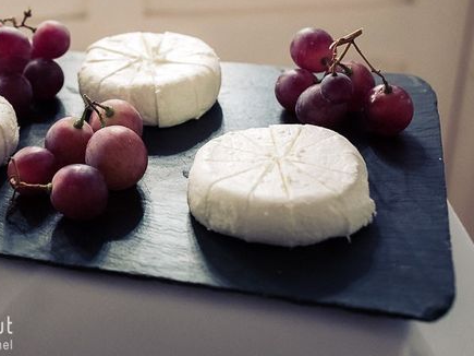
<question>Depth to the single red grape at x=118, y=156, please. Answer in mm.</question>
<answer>Maybe 486 mm.</answer>
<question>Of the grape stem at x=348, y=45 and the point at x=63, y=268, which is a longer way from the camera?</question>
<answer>The grape stem at x=348, y=45 is further away.</answer>
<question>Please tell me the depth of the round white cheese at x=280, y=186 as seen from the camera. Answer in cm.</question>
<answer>The depth is 47 cm.</answer>
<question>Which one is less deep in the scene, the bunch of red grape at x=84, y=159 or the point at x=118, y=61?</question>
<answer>The bunch of red grape at x=84, y=159 sits closer.</answer>
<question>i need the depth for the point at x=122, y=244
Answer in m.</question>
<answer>0.47 m from the camera.</answer>
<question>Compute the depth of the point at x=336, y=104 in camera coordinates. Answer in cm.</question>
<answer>Its depth is about 53 cm.</answer>
